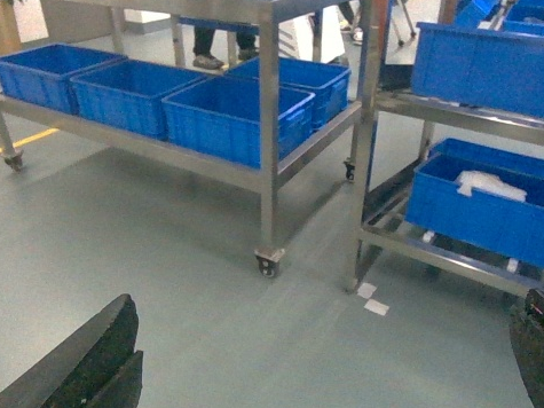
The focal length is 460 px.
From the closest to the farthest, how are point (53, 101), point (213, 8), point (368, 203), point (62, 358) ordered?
point (62, 358)
point (213, 8)
point (368, 203)
point (53, 101)

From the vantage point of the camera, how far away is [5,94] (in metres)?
2.02

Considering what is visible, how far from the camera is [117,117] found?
1690mm

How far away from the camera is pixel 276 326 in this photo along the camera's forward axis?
1413 millimetres

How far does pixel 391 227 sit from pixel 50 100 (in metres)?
1.40

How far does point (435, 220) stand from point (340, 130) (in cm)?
58.2

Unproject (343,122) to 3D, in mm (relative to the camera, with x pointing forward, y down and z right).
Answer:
(1778, -316, 275)

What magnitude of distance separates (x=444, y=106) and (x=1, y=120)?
193.1 cm

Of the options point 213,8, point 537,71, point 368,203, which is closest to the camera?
point 537,71

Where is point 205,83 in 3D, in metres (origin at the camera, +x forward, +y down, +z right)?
(1.717, -0.447, -0.244)

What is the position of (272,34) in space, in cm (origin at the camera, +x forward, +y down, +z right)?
(113.9, -41.8, 0.1)

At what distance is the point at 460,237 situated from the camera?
4.311ft

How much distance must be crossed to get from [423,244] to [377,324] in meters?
0.29

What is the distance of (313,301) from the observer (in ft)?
4.92

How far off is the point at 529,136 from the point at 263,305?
0.90 meters

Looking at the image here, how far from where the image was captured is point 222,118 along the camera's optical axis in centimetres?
142.5

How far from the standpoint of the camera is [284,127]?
1.43m

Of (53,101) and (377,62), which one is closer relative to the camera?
(377,62)

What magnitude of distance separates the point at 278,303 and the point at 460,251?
603 mm

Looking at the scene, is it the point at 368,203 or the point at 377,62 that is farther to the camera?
the point at 368,203

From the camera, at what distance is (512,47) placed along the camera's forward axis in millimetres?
997

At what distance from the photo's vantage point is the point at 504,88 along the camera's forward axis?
1.04m

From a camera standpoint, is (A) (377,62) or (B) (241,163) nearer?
(A) (377,62)
